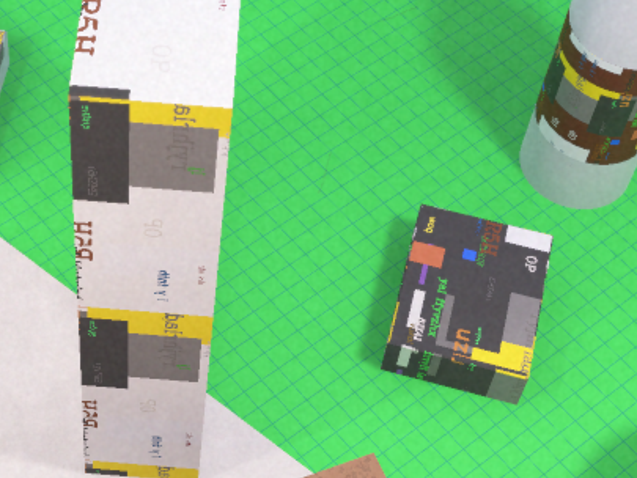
Query: Between the surface at [581, 139] and the surface at [252, 80], how far is it in meters?
Result: Approx. 0.187 metres
Query: From the camera's point of view, is the surface at [438, 441] or the box at [156, 128] farther away?
Result: The surface at [438, 441]
Query: What's the range from the camera to the surface at [626, 32] in meters?
Result: Approx. 0.735 metres
Query: What's the camera's distance to the surface at [5, 445] in meters?
Result: Approx. 0.736 metres
Query: Estimate the camera's range to the surface at [581, 139]. Give it in meters.
Result: Approx. 0.803 metres
Query: Which of the surface at [252, 80] or the surface at [2, 373] is the shorter distance from the camera?
Result: The surface at [2, 373]
Query: What depth would a depth sensor at the camera report for the surface at [395, 390] in meters?
Result: Approx. 0.776 metres
Query: Please give distance of the surface at [2, 373] from the surface at [395, 390]. Give it in meters.
Result: Approx. 0.192 metres
